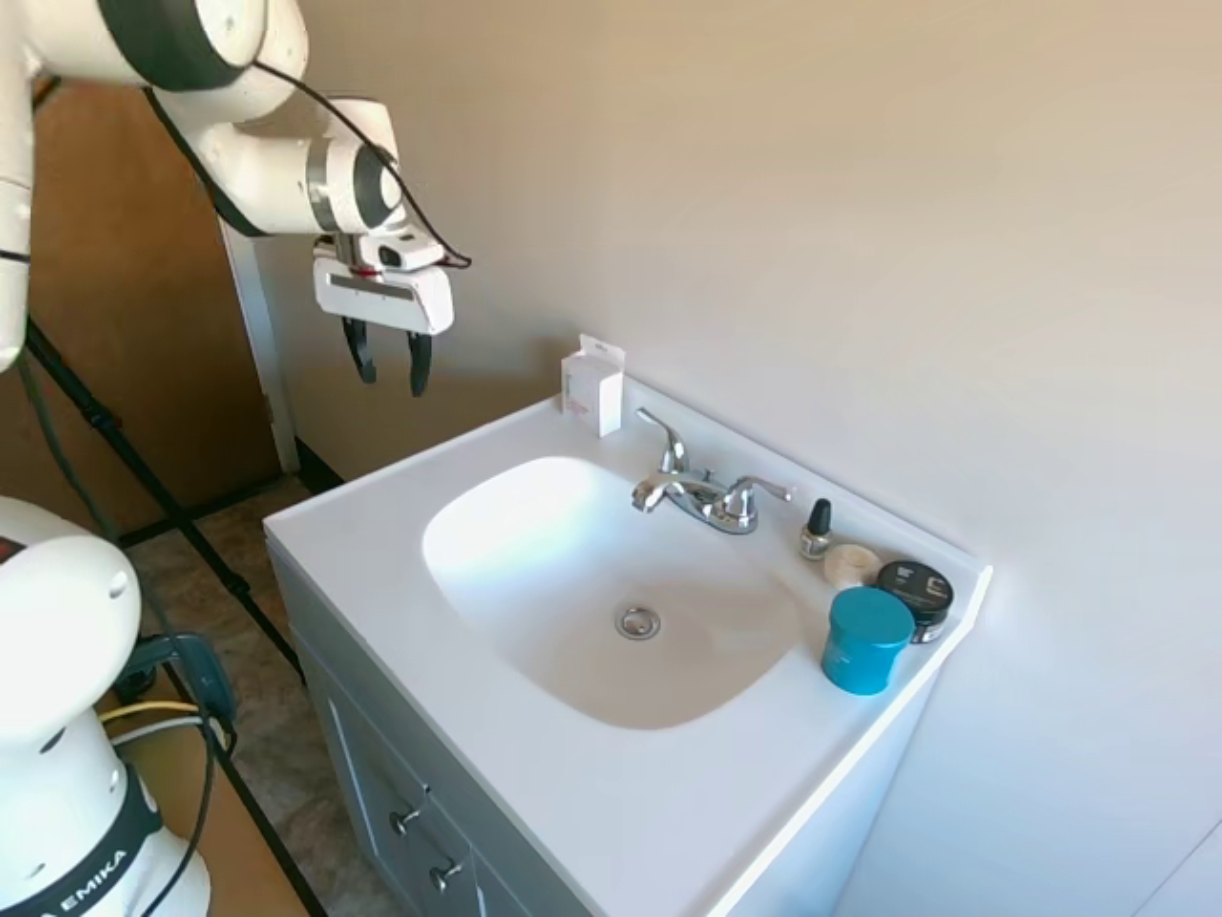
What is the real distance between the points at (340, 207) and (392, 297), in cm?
15.7
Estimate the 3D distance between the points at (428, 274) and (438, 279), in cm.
1.3
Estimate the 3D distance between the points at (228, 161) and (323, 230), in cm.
10.7
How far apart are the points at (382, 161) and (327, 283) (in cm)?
23.4
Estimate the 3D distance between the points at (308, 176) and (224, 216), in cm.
9.9
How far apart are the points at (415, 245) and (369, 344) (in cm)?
18.0
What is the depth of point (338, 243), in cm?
86.6
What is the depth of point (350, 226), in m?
0.77
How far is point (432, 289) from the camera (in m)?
0.87
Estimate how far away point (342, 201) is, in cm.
74.7
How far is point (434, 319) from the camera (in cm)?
88.1
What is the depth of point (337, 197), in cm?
74.4
